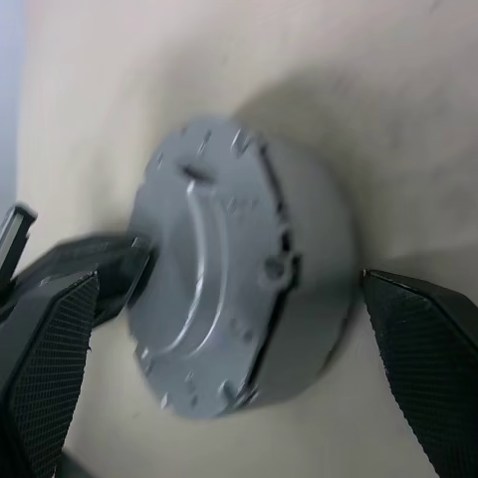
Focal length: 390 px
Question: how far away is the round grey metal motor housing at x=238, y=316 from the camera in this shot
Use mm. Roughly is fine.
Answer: ~91 millimetres

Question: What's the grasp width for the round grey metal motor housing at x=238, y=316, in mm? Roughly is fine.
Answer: ~62 millimetres

